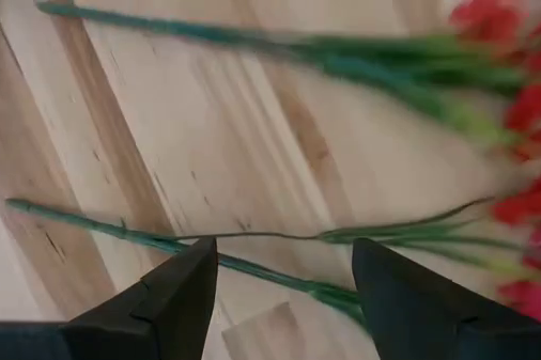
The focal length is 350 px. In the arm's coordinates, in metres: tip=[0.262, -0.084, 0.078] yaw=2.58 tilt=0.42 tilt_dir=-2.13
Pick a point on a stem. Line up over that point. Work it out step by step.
Stem: at (271, 274)
Spot straight below the gripper: (276, 239)
Error right in the image ≈ -0.003 m
Error up in the image ≈ -0.020 m
Image right, in the arm's axes = (cos(yaw), sin(yaw)) = (cos(2.58), sin(2.58)) = (-0.846, 0.533)
Image up, in the arm's axes = (-sin(yaw), cos(yaw)) = (-0.533, -0.846)
Move = error right × image right + error up × image up = -0.003 × (-0.846, 0.533) + (-0.020) × (-0.533, -0.846) = (0.013, 0.015) m
Target = tip + move = (0.262, -0.084) + (0.013, 0.015) = (0.275, -0.069) m
Length of the move = √(0.013² + 0.015²) = 0.01985 m
Lined up before the move (within 0.02 m)? 0.01985 < 0.02, so yes
